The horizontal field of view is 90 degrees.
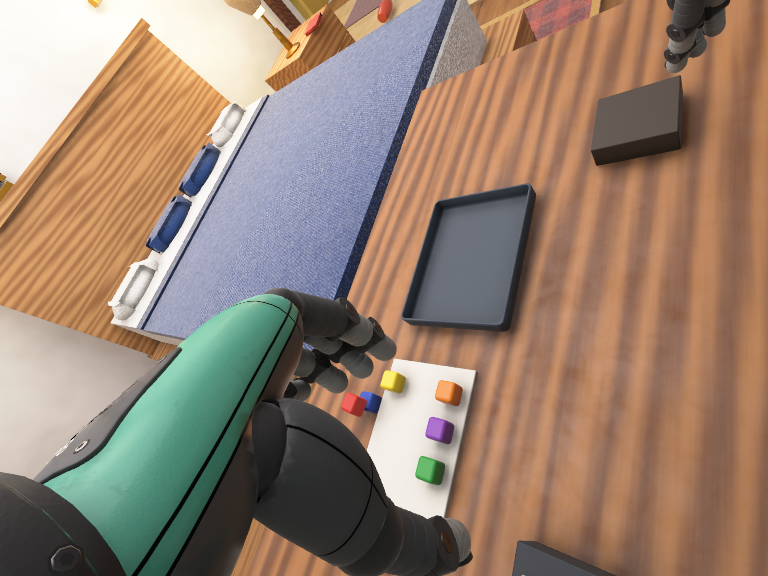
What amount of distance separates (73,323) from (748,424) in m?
2.87

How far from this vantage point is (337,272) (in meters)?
1.17

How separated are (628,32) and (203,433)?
2.831ft

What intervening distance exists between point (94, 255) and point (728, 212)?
2859 mm

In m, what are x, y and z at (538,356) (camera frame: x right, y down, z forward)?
(0.199, 0.088, 0.498)

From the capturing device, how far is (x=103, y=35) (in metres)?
2.61

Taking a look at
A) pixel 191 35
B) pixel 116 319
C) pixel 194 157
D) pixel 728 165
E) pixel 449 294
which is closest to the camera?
pixel 728 165

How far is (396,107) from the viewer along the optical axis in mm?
1415

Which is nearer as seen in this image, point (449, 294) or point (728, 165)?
point (728, 165)

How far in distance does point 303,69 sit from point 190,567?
325.8 cm

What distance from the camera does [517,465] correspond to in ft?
1.49

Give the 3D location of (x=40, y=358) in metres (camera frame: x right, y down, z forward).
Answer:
(-2.093, 0.430, 2.361)

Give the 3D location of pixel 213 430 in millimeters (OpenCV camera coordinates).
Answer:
(-35, 29, 79)

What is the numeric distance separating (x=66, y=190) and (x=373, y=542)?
2887 millimetres

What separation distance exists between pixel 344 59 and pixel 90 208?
173.9 cm

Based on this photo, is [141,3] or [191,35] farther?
[191,35]

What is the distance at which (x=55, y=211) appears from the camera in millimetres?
2204

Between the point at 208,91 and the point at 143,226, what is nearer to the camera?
the point at 143,226

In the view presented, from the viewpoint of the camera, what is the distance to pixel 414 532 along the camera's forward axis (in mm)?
120

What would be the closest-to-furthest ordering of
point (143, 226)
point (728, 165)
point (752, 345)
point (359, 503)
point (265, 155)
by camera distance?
1. point (359, 503)
2. point (752, 345)
3. point (728, 165)
4. point (265, 155)
5. point (143, 226)

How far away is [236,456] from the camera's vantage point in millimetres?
80

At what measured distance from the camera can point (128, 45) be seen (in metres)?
2.45

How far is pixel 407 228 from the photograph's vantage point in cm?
77.6
